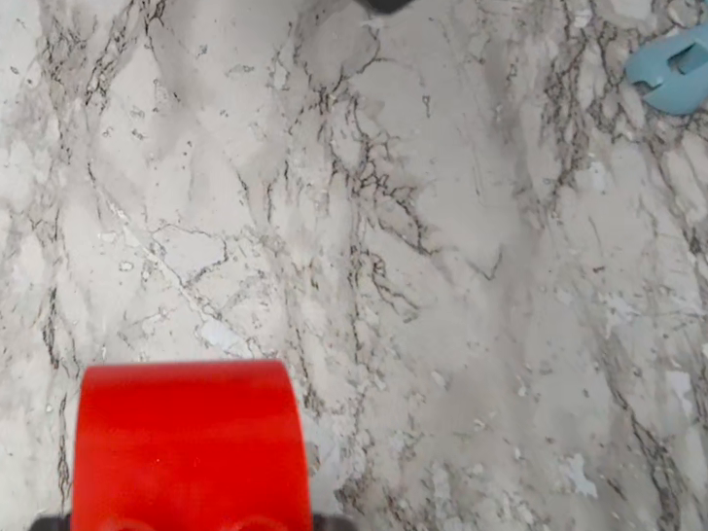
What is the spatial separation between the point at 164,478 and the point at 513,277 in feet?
0.80

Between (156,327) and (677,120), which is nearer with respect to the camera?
(156,327)

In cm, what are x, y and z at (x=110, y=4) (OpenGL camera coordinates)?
(-11.9, 12.1, -29.6)

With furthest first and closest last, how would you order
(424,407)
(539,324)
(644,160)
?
(644,160) > (539,324) > (424,407)

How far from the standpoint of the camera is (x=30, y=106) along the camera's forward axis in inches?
10.51

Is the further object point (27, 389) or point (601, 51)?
point (601, 51)

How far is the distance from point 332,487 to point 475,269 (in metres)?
0.11

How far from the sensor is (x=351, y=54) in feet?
1.07

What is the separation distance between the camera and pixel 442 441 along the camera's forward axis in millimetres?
276

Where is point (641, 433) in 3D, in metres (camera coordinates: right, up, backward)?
(0.105, -0.058, -0.302)

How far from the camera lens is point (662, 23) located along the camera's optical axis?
1.265 feet

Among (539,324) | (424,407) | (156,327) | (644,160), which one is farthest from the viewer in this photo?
(644,160)

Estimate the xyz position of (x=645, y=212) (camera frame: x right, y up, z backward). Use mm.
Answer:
(124, 25, -339)

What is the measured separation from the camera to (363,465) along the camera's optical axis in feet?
0.86

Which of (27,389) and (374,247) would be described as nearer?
(27,389)

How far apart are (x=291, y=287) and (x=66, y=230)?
0.318 feet

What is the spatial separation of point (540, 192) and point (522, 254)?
3.2 centimetres

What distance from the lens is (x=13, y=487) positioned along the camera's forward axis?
0.22m

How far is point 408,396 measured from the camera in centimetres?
27.8

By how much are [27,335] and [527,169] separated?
23.3cm

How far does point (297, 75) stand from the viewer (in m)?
0.31

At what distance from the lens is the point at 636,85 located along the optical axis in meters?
0.36

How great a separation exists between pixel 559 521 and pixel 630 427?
48 millimetres
